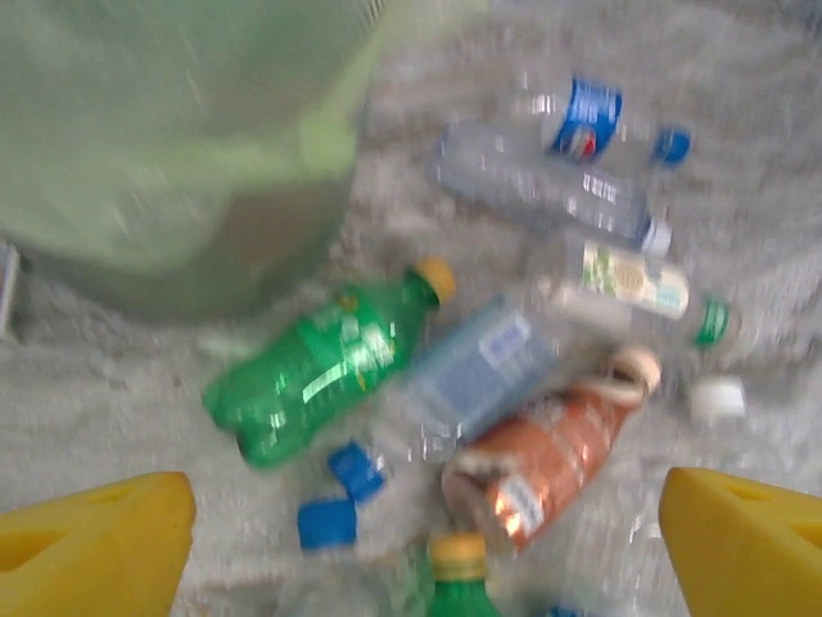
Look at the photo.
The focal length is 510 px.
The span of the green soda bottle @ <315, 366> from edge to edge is 5.4 centimetres.
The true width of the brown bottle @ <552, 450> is 5.1 centimetres.
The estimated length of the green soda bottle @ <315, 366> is 15.5 centimetres.
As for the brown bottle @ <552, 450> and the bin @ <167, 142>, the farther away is the brown bottle.
